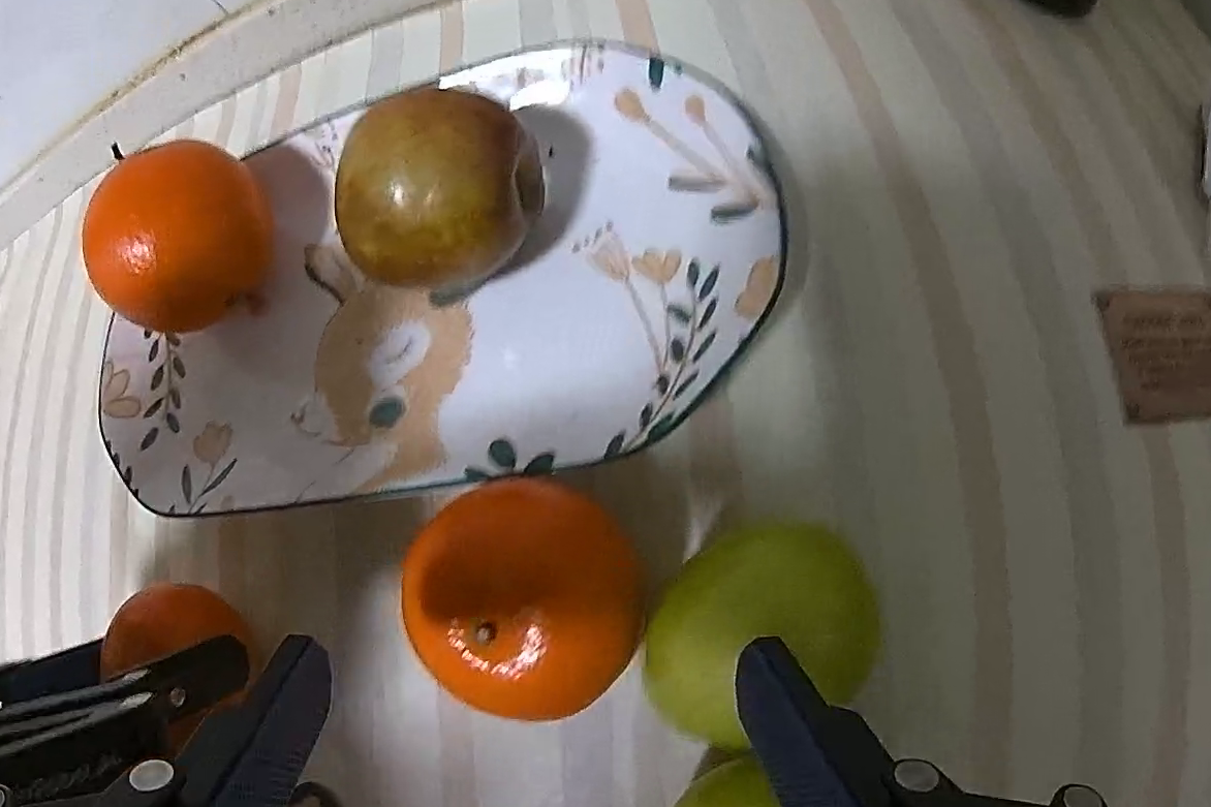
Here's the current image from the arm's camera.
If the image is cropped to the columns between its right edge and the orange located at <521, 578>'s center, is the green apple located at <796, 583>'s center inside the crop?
Yes.

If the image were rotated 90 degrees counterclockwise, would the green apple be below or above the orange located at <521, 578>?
Above.

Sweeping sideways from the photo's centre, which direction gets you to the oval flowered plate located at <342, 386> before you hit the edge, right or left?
Left.

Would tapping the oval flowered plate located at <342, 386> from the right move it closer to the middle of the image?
No.

